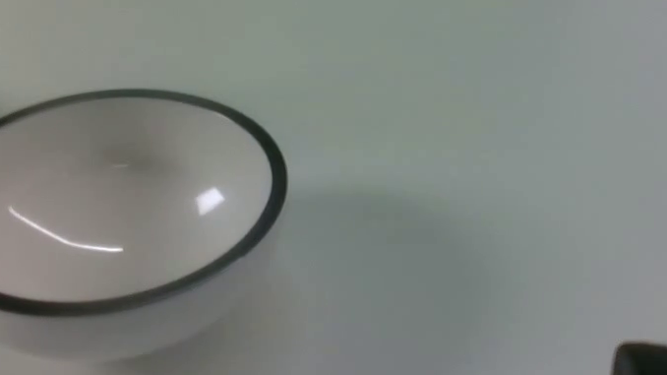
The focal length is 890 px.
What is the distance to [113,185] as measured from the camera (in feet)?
1.099

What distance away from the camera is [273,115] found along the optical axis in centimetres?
42.0

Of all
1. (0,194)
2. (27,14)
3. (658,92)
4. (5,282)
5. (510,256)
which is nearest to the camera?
(5,282)

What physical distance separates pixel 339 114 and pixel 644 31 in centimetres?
18.9

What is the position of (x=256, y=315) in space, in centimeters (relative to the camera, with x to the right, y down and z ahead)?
(-2.7, 4.5, 32.0)

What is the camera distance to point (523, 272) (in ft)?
1.101

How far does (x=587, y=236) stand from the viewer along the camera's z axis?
0.351 meters

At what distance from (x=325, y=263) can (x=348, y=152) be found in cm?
7.2

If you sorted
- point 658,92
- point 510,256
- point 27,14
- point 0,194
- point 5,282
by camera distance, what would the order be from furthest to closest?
point 27,14
point 658,92
point 510,256
point 0,194
point 5,282

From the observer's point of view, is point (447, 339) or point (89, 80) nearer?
point (447, 339)

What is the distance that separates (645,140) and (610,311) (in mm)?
116

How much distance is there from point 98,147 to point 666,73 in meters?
0.285

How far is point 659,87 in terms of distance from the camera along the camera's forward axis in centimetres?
43.9

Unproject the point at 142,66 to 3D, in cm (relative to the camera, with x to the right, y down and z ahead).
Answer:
(-9.5, -6.0, 45.3)

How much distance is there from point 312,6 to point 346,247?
0.667ft

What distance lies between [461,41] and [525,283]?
18.5cm

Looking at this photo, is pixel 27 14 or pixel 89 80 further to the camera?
pixel 27 14

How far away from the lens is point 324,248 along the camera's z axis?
1.138ft

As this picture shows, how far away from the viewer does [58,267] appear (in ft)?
1.020

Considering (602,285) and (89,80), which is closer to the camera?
(602,285)

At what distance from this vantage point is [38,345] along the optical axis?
25.3cm

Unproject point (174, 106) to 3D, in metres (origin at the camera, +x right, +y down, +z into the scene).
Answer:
(-0.057, -0.029, 0.328)

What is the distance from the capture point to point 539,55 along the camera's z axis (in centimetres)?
46.4
